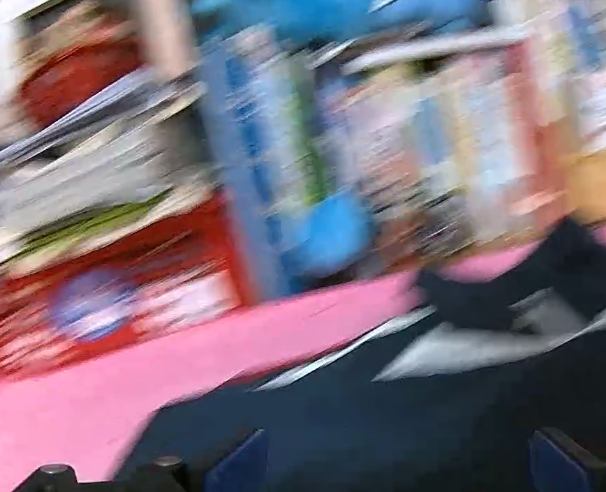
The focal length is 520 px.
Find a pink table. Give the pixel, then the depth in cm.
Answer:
[56, 416], 42.8 cm

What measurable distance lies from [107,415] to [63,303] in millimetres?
186

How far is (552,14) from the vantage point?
1.792 ft

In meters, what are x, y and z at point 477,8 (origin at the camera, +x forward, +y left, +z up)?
(0.535, -0.186, 0.280)

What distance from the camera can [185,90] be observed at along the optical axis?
0.499m

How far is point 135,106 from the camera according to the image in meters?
0.479

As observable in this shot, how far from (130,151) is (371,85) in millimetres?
259

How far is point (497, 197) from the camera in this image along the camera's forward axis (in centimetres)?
56.3

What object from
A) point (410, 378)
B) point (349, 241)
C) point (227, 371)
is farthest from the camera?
point (349, 241)

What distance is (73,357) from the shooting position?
1.797 ft

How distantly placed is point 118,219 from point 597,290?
40.1 centimetres

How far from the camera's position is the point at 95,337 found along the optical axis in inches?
21.42

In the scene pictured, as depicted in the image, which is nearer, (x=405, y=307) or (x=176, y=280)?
(x=405, y=307)

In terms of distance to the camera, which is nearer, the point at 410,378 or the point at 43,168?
the point at 410,378

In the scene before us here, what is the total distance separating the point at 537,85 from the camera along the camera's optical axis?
51.7cm

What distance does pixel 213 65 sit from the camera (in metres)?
0.503

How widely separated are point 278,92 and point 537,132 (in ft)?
0.927

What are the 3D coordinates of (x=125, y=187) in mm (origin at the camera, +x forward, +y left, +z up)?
(447, 159, 54)
